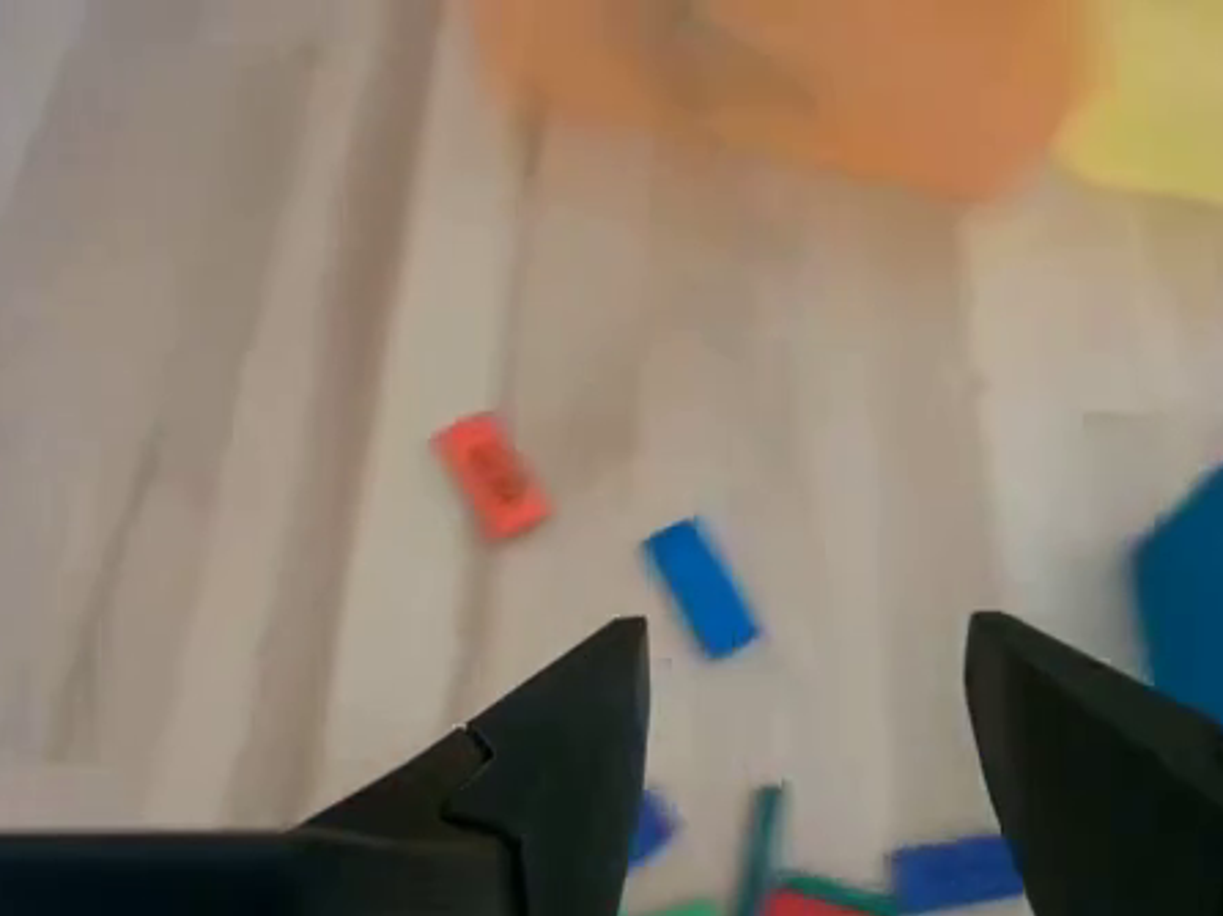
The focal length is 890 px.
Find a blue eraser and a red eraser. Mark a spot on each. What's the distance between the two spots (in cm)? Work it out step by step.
Blue eraser: pixel (703, 588), depth: about 30.8 cm
Red eraser: pixel (489, 473), depth: about 30.9 cm
Offset across the image: about 8.5 cm
Depth offset = 30.9 - 30.8 = 0.1 cm
Straight-line distance = sqrt(offset across the image^2 + depth offset^2) = sqrt(8.5^2 + 0.1^2) = 8.5 cm
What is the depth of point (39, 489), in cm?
28.6
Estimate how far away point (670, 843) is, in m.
0.28
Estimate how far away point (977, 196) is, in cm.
39.9
